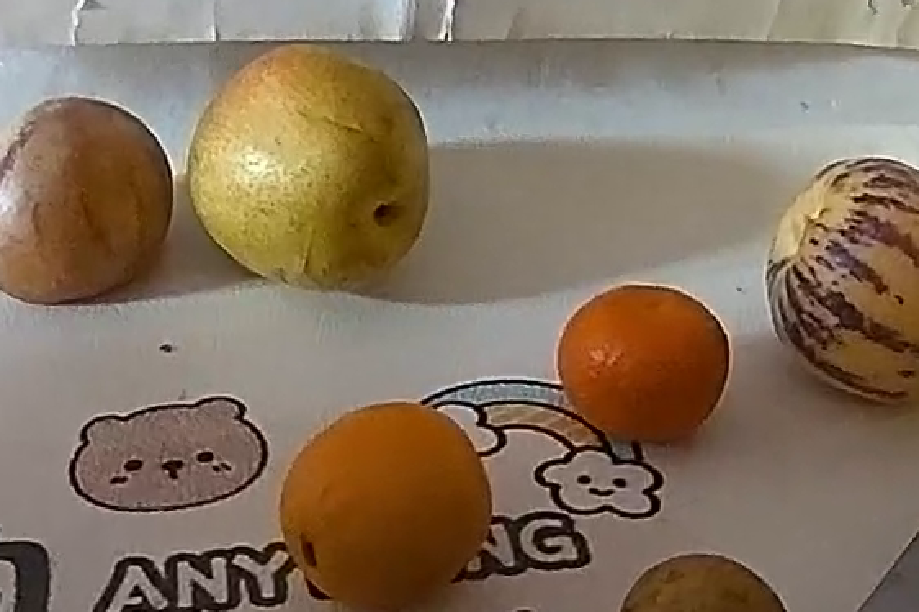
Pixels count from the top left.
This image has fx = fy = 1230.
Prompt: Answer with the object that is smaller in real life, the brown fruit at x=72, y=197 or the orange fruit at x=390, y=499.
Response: orange fruit

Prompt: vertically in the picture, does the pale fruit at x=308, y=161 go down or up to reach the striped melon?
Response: down

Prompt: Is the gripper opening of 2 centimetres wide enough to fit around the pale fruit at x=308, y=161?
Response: no

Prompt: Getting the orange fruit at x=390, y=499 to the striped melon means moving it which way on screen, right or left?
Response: right

